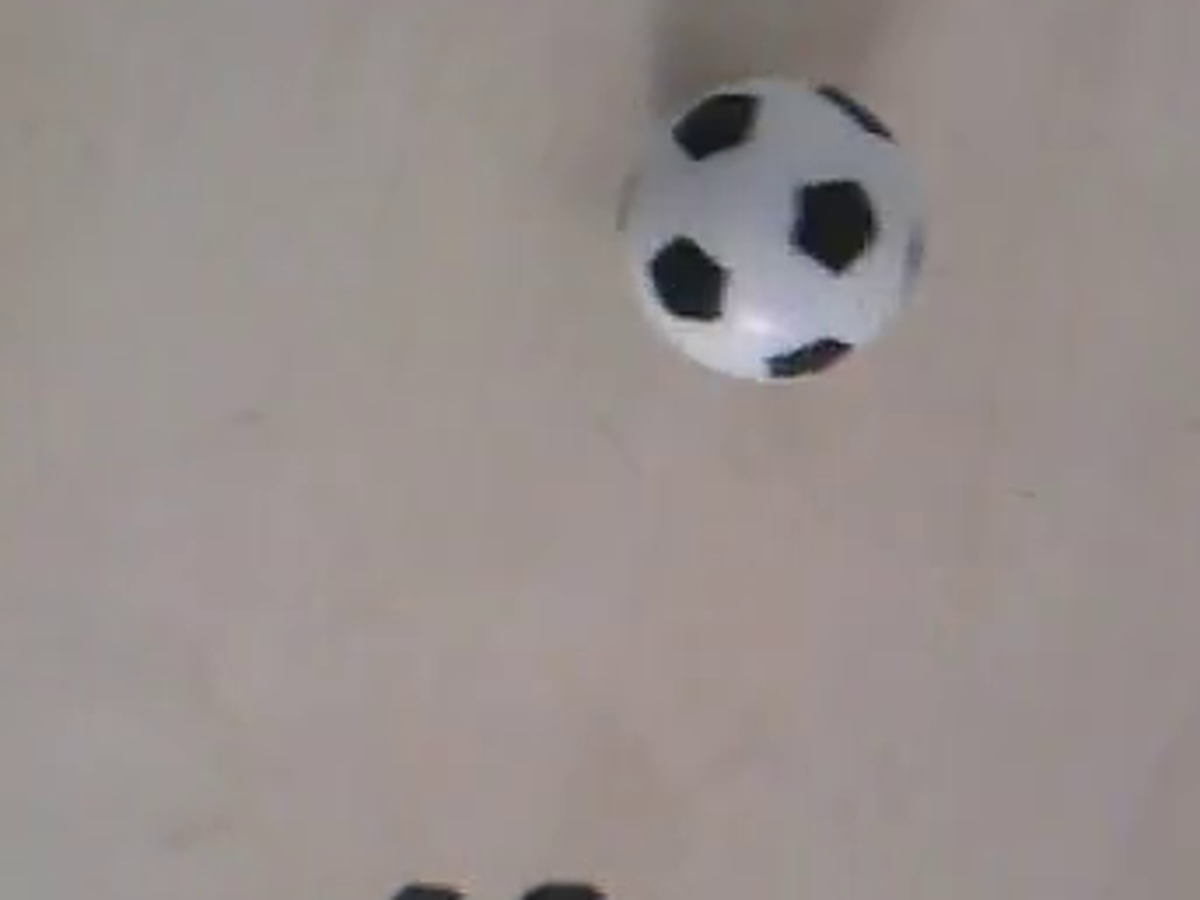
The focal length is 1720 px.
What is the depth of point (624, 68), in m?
0.213
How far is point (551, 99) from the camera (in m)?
0.212
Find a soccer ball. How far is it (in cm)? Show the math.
Pixel: (778, 239)
Opposite edges: (707, 98), (839, 361)
Apparent size = √((839 - 707)² + (361 - 98)²) = 294 px
Physical size ≈ 3.3 cm
Distance = focal length · physical size / apparent size = 1720 · 3.3 / 294 = 19.3 cm
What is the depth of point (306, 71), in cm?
20.3
